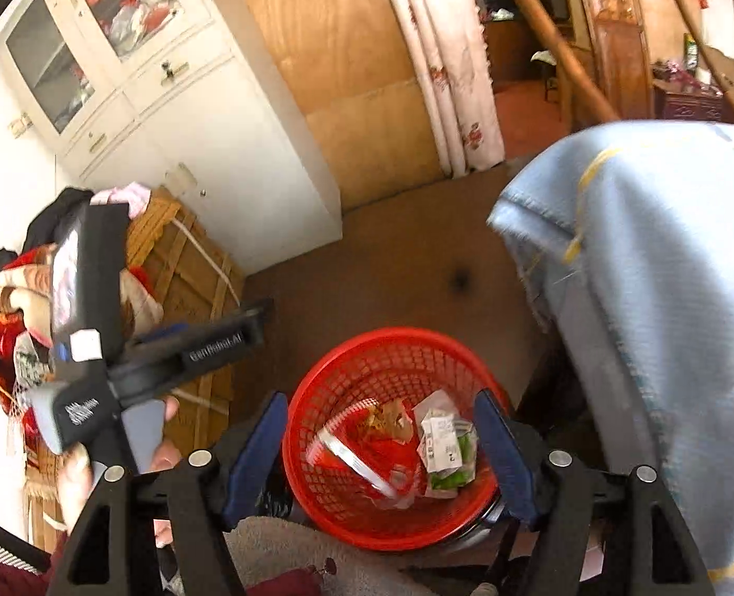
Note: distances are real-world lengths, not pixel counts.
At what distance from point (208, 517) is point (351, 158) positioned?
1.572m

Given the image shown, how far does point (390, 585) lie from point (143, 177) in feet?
4.317

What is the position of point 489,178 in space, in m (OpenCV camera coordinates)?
(0.549, -0.549, 1.322)

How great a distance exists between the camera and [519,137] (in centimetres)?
164.7

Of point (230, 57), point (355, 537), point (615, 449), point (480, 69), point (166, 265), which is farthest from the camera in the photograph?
point (480, 69)

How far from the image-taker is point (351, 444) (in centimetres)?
28.9

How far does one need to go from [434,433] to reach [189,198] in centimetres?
117.7

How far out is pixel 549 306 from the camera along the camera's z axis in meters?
0.187

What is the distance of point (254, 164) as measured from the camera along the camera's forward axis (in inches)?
39.85

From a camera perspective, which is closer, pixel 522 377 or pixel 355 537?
pixel 355 537

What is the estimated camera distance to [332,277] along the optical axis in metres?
1.229

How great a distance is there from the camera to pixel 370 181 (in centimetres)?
155.4

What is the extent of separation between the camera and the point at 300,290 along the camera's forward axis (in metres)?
1.239

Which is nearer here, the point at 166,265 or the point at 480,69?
the point at 166,265

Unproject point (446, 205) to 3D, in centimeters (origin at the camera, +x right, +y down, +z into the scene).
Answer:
(33.0, -38.8, 128.1)

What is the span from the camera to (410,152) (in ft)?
4.756

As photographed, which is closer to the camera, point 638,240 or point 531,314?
point 638,240

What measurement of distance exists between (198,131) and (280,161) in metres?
0.318

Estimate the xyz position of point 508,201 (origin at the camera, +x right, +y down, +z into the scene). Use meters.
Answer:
(0.071, -0.049, 0.147)

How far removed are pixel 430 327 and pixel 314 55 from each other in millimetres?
1170

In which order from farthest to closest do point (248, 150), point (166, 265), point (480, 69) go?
point (480, 69)
point (248, 150)
point (166, 265)

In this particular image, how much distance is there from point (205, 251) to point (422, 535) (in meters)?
1.191

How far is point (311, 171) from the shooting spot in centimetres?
115.1
